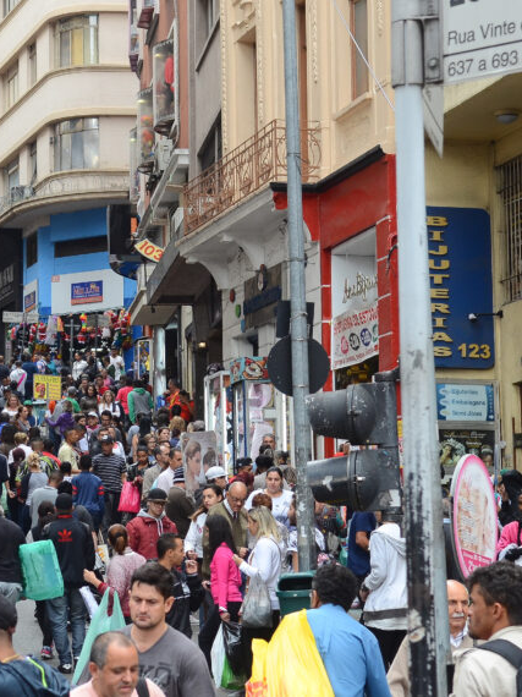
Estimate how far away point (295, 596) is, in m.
11.531
